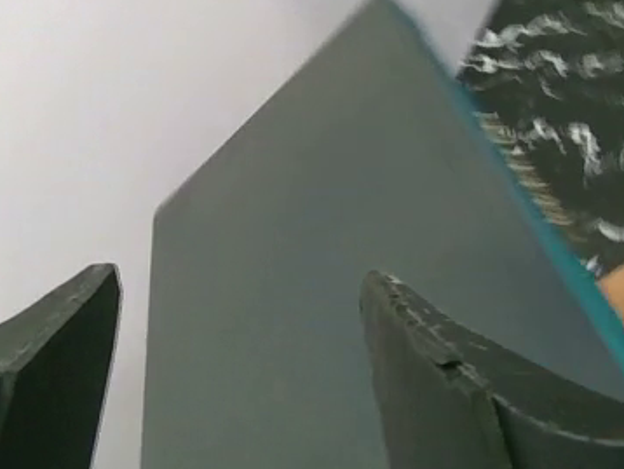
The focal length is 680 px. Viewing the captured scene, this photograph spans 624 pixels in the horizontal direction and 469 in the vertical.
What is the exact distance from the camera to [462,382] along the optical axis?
92 mm

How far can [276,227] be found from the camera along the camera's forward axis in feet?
1.523

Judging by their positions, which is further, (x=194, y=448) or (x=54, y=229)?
(x=54, y=229)

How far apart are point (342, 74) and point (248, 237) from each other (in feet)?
0.462

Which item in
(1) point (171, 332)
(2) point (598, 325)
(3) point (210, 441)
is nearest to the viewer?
(2) point (598, 325)

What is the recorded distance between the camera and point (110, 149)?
0.643 metres

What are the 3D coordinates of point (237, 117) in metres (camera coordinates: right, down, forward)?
(-0.080, -0.126, 0.721)

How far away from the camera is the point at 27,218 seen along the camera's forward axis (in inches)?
23.89

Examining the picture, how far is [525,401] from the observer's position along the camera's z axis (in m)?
0.086

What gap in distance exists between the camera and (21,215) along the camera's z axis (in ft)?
1.978

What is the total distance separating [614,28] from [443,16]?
0.205 metres

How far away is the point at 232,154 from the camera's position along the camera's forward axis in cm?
57.3

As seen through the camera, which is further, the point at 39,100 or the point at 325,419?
the point at 39,100

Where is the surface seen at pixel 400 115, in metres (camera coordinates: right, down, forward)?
(0.054, -0.074, 0.426)

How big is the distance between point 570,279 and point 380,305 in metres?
0.176

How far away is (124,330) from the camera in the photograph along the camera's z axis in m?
0.687

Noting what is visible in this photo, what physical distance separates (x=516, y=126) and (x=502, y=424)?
75.4 cm

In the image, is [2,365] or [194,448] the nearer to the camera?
[2,365]

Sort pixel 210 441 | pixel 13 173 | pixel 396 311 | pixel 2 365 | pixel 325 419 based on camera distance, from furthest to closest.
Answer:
1. pixel 13 173
2. pixel 210 441
3. pixel 325 419
4. pixel 396 311
5. pixel 2 365

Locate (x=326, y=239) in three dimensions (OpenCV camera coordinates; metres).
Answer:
(0.008, 0.003, 0.415)

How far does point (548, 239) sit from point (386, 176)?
123 millimetres

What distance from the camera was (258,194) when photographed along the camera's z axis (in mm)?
504

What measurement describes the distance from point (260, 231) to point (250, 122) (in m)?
0.143
